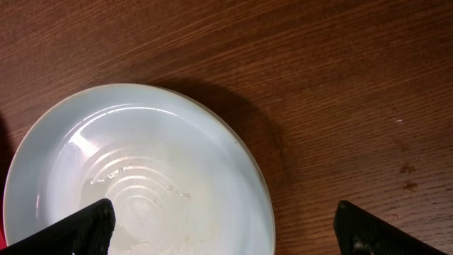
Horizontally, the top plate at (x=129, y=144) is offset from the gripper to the left.
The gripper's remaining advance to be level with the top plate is 7 cm.
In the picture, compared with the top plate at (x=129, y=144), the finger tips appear lower.
